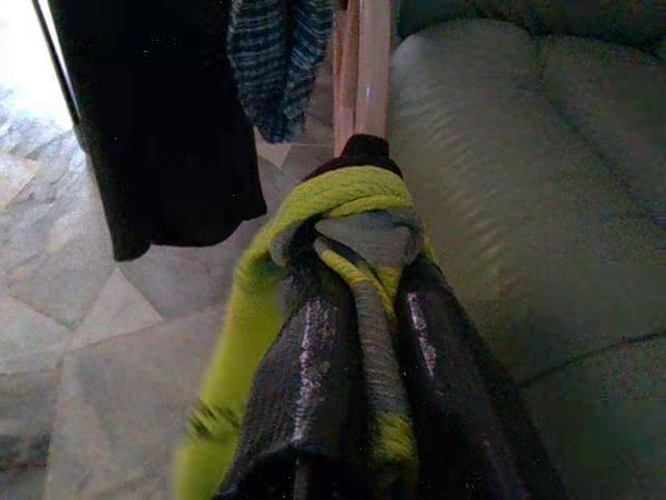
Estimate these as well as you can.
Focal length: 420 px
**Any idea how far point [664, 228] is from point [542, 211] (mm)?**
approx. 173 millimeters

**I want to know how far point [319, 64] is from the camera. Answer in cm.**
approx. 55.3 centimeters

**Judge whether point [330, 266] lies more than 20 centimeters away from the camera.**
nope

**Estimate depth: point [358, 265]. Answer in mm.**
approx. 73 millimeters

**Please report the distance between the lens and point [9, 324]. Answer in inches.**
approx. 32.3 inches

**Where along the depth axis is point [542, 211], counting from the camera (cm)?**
approx. 49.4 centimeters

